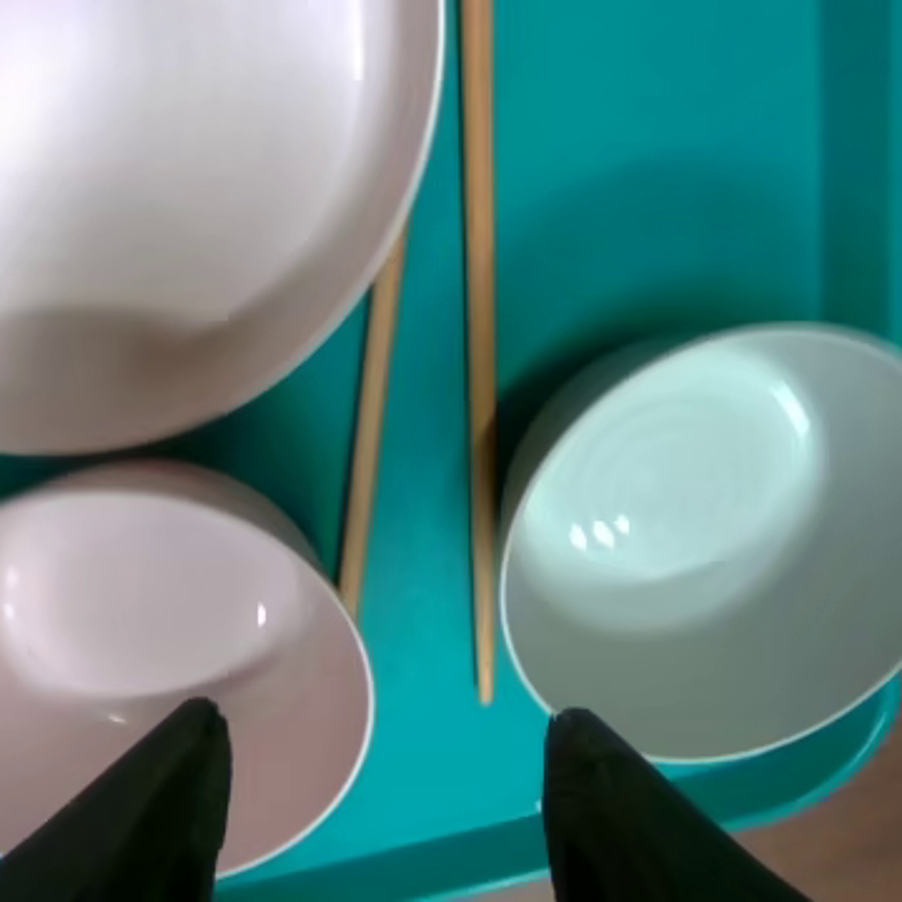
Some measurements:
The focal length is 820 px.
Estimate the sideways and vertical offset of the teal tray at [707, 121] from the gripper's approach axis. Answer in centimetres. The alignment correction needed for the teal tray at [707, 121] in gripper coordinates is 7.9 centimetres right and 5.8 centimetres up.
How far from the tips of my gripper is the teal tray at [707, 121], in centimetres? The straight-line distance between the gripper tips and the teal tray at [707, 121] is 17.5 centimetres.
